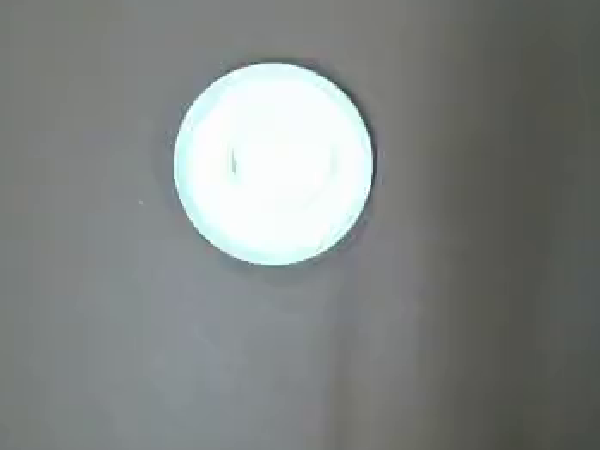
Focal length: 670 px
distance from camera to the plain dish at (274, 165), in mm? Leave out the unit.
640
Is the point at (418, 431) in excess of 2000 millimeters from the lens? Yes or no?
No
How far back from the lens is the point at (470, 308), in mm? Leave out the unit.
646
